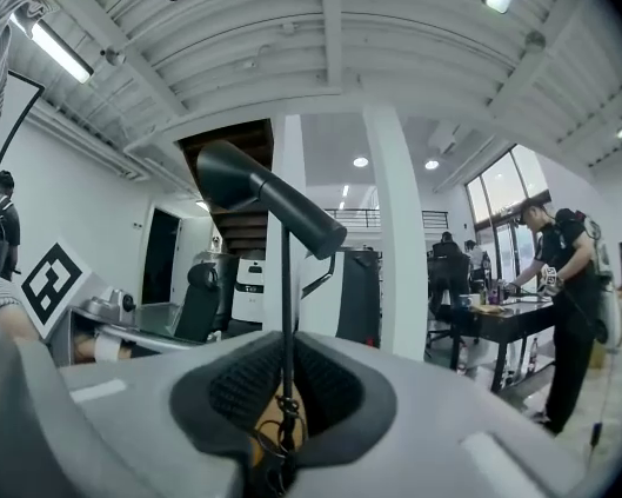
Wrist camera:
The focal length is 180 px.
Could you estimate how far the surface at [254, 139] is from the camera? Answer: Approximately 73.0 inches
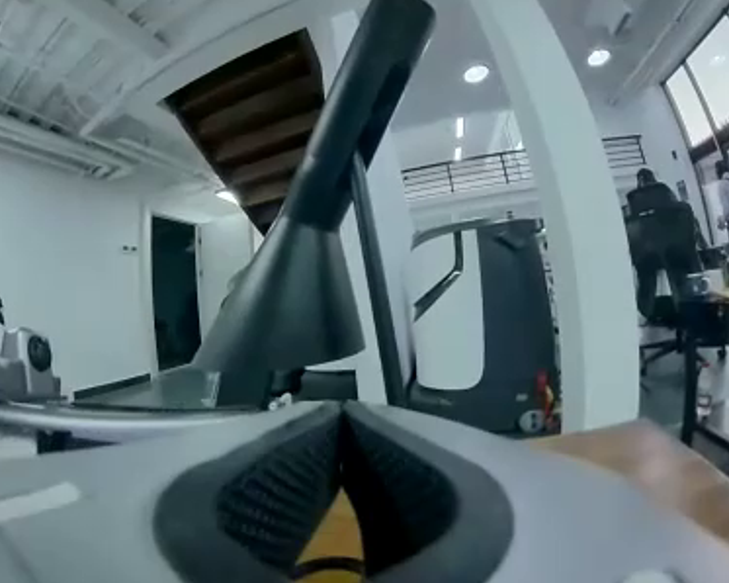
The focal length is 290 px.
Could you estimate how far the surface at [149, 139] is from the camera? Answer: Approximately 83.7 inches
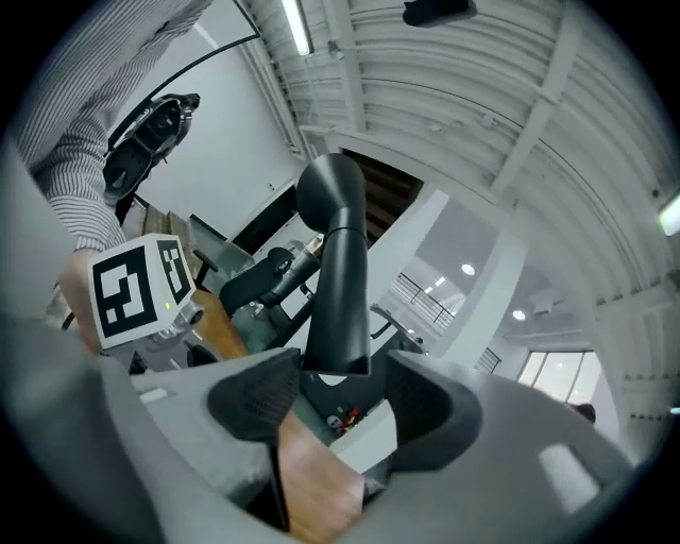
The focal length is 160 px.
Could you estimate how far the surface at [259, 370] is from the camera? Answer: Approximately 2.6 inches
